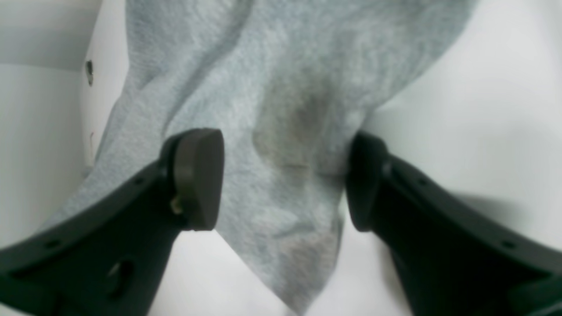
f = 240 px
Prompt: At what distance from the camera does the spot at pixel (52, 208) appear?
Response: 64.4 centimeters, roughly.

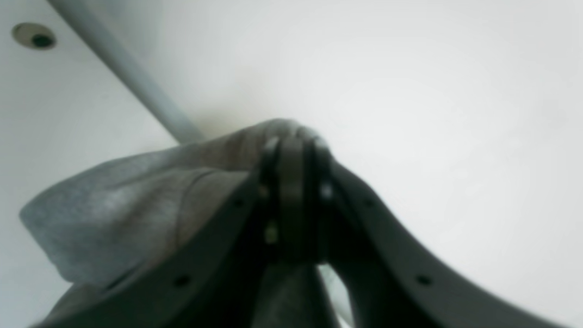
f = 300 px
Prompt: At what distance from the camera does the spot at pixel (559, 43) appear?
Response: 39.1 centimeters, roughly.

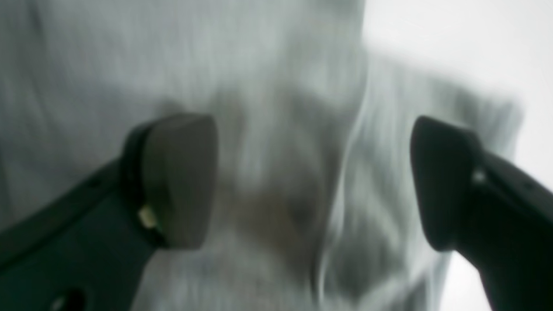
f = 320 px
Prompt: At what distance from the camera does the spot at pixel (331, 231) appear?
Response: 17.7 centimeters, roughly.

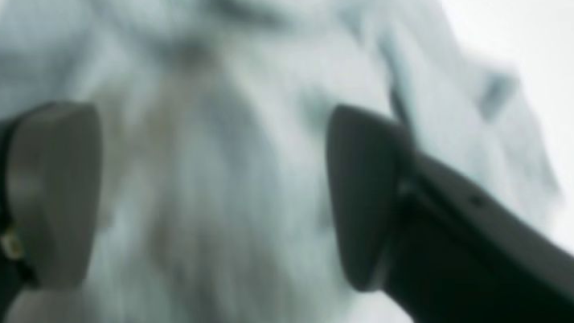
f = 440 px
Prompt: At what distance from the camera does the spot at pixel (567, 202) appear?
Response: 29.6 centimeters, roughly.

